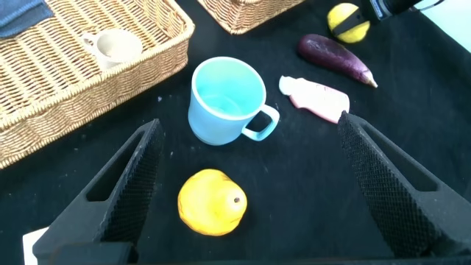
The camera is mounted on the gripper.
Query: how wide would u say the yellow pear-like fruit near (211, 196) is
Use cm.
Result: Probably around 6.9 cm.
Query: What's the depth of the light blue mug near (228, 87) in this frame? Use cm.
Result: About 30.4 cm.
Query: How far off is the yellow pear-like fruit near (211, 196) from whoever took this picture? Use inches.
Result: Roughly 9.0 in from the viewpoint.
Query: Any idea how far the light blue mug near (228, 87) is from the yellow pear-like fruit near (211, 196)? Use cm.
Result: Around 14.1 cm, point to point.
